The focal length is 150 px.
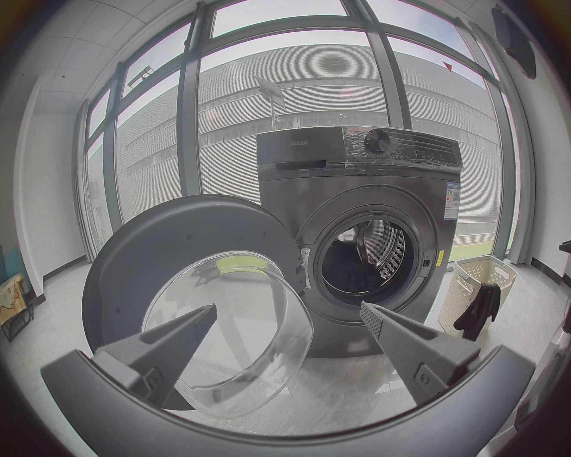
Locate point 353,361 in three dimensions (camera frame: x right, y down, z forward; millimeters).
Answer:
(290, 571, 497)

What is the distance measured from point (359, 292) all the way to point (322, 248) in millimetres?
269

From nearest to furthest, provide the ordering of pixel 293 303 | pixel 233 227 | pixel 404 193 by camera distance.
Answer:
pixel 233 227 → pixel 293 303 → pixel 404 193

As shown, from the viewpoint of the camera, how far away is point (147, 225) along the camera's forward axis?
140mm

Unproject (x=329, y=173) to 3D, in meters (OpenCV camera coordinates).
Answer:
(0.103, -0.128, 0.347)

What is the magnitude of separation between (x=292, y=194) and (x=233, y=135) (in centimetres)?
92.5

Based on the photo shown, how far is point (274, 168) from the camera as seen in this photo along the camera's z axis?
0.363 m

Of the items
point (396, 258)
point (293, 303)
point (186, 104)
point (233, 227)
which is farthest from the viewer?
point (186, 104)

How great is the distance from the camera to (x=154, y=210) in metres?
0.153

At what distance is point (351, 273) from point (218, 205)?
52.2cm

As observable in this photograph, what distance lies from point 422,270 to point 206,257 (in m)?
0.578

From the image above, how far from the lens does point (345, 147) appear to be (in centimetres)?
32.1

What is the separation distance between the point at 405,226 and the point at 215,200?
45.1 centimetres

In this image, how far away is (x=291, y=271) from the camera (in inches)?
13.78

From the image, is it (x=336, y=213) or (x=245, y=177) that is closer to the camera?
(x=336, y=213)

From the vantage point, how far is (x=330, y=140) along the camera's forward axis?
325 millimetres

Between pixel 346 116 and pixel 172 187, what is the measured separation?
1457 mm

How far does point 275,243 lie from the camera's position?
0.300m

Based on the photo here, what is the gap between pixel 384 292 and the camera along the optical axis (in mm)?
451

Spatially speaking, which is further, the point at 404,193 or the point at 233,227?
the point at 404,193

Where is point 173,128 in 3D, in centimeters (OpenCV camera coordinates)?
(-93.7, -83.4, 97.6)

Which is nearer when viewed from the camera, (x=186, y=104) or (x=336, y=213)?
(x=336, y=213)

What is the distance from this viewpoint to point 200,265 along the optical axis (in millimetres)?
194
